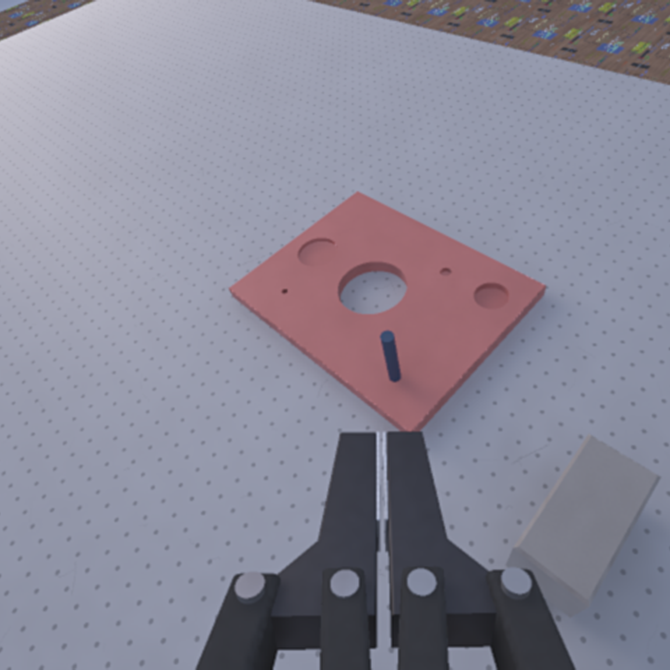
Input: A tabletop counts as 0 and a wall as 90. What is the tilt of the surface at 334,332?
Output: 0 degrees
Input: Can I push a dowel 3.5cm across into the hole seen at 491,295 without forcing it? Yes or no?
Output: No
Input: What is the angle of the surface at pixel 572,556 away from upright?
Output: 90 degrees
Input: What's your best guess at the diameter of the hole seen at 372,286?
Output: 4.6cm
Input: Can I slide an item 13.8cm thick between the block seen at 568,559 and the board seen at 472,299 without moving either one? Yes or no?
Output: No
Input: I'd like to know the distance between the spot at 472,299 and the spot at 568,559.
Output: 15.5cm
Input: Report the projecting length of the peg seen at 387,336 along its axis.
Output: 3.9cm
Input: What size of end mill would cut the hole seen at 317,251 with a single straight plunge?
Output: 2.9cm
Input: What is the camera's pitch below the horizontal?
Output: 51 degrees
